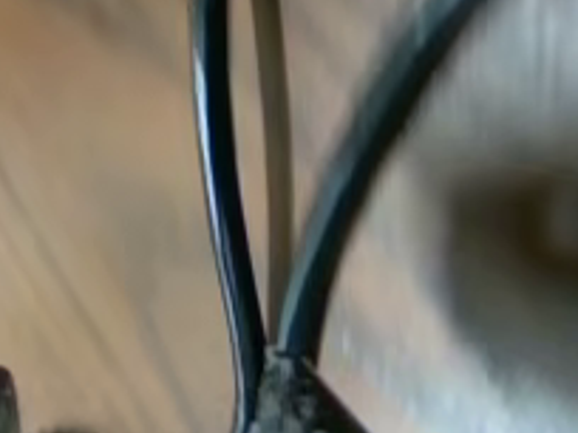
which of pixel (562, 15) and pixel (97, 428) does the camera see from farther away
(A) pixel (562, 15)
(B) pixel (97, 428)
B
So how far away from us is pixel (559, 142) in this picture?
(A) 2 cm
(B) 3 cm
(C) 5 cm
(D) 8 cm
D
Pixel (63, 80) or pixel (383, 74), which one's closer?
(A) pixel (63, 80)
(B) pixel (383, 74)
B
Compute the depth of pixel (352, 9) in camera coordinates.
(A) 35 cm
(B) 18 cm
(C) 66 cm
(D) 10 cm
D
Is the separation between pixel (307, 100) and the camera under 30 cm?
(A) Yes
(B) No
A
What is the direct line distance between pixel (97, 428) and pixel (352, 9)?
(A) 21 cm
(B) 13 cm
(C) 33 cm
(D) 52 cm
B
